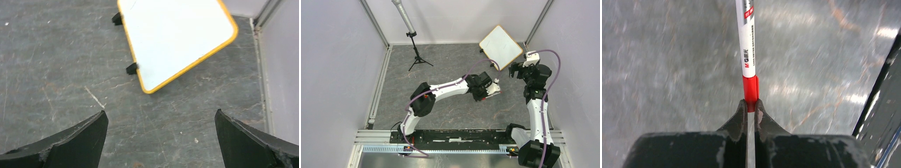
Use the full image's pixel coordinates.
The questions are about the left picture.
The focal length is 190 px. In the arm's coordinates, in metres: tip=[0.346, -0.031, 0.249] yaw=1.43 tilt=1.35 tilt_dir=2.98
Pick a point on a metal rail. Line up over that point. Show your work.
Metal rail: at (261, 75)
Going straight down, the gripper lands at: (152, 158)
Gap right in the image ≈ 0.265 m
Gap up in the image ≈ 0.198 m
Image right, in the arm's axes = (cos(yaw), sin(yaw)) = (cos(1.43), sin(1.43)) = (0.140, 0.990)
Image up, in the arm's axes = (-sin(yaw), cos(yaw)) = (-0.990, 0.140)
Move = gap right * image right + gap up * image up = 0.265 * (0.140, 0.990) + 0.198 * (-0.990, 0.140) = (-0.159, 0.290) m
New position = tip + move = (0.346, -0.031) + (-0.159, 0.290) = (0.187, 0.259) m
Distance to move = sqrt((-0.159)^2 + 0.290^2) = 0.331 m
Lined up before the move (within 0.02 m)? 0.331 >= 0.02, so no
